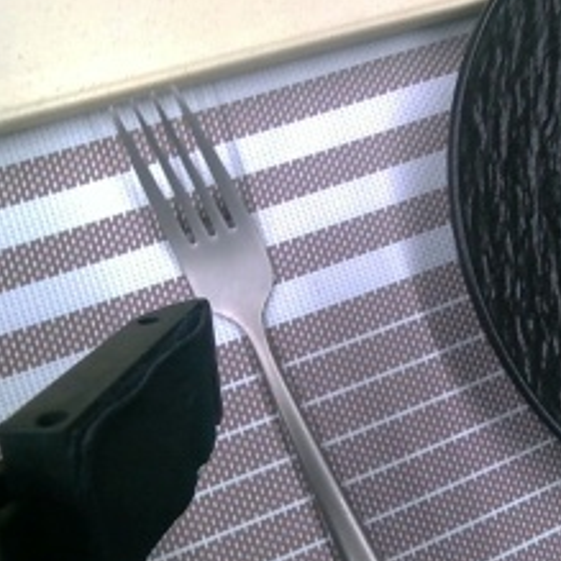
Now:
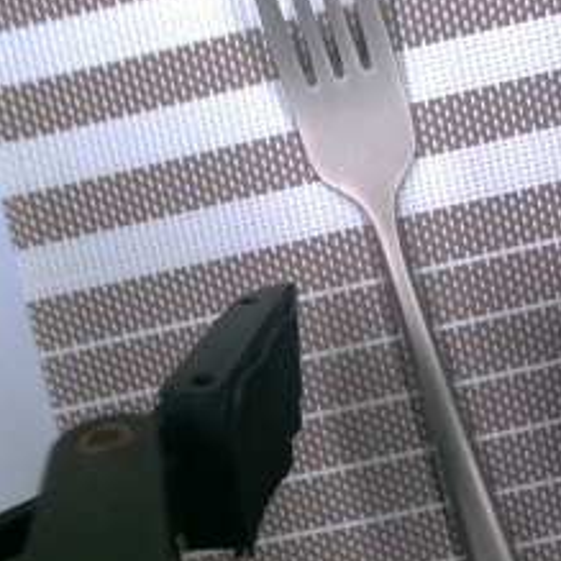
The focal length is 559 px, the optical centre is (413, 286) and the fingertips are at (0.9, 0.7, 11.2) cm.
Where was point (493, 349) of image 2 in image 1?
[348, 414]
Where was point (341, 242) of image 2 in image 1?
[226, 351]
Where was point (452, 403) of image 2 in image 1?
[322, 458]
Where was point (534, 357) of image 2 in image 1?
[378, 415]
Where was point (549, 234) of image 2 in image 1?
[376, 326]
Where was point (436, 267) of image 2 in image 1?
[299, 360]
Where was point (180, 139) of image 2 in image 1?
[93, 290]
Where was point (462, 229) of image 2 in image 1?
[314, 330]
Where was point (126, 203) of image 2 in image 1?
[51, 344]
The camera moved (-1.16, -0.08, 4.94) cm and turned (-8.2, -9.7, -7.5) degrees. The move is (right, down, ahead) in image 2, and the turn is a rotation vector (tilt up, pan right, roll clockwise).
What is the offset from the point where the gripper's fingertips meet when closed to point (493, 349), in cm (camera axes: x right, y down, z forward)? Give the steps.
In image 1: (348, 414)
Lens distortion: small
With the camera's turn undone = (348, 414) rotated by (8.2, 9.7, 7.5) degrees = (433, 328)
Parallax in x = 433 - 493 = -60 px
Pixels from centre = 433 - 413 = 20 px
Depth = (focal length · move right - pixels from centre · move ahead) / parallax = (559 · (-1.16) - 20 · 4.94) / (-60) = (-648.44 - 98.8) / (-60) = -747.24 / (-60) = 12.5 cm
Right of the camera = (x - centre x) · depth / focal length = (493 - 413) · 12.5 / 559 = 1.8 cm
Down from the camera = (y - centre y) · depth / focal length = (349 - 286) · 12.5 / 559 = 1.4 cm
Offset = (right, down, depth) - fingertips = (1.8, 1.4, 12.5) - (0.9, 0.7, 11.2) = (0.9, 0.7, 1.3) cm
Between the fingers? maybe
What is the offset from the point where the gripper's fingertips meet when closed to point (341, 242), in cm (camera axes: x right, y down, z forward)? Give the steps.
In image 1: (226, 351)
Lens distortion: small, but the shift is too small to rely on once the turn is undone
Depth ≈ 11.9 cm
Right of the camera = (x - centre x) · depth / focal length = (341 - 413) · 11.9 / 559 = -1.5 cm
Down from the camera = (y - centre y) · depth / focal length = (242 - 286) · 11.9 / 559 = -0.9 cm
Offset = (right, down, depth) - fingertips = (-1.5, -0.9, 11.9) - (0.9, 0.7, 11.2) = (-2.4, -1.6, 0.7) cm
Between the fingers? maybe
